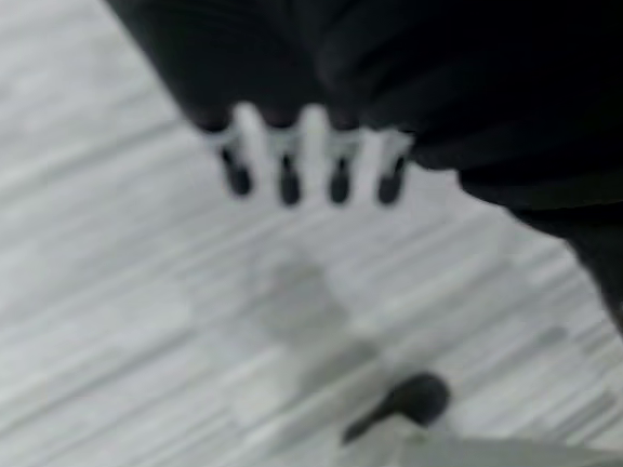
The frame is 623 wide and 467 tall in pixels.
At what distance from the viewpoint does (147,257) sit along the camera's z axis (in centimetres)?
53.7

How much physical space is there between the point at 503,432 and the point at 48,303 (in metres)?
0.687

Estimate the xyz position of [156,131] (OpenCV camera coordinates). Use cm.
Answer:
(-26.3, -17.2, 61.3)

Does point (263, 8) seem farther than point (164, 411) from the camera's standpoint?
No

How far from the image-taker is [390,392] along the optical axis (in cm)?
46.1

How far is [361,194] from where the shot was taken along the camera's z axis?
0.565 meters

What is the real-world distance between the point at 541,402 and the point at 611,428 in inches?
4.41

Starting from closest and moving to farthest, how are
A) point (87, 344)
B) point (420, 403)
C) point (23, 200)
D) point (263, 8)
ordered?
point (263, 8) < point (420, 403) < point (87, 344) < point (23, 200)

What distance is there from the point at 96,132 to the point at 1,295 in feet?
0.960

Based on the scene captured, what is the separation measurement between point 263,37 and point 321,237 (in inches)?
17.78

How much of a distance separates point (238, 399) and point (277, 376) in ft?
0.199

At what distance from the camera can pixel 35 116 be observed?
62.0 centimetres

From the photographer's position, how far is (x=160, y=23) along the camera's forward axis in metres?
0.091

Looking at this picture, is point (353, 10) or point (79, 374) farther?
point (79, 374)

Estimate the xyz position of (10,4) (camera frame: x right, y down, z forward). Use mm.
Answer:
(-570, -433, 699)

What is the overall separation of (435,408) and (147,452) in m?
0.394

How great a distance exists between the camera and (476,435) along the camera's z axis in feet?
1.486

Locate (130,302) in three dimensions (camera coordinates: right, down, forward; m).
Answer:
(-0.267, 0.103, 0.514)

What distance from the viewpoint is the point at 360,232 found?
0.543 metres

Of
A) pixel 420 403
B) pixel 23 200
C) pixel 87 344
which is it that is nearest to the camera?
pixel 420 403

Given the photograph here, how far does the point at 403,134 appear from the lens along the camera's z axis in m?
0.158

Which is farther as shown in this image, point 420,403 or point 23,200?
point 23,200

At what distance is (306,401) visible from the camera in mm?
464
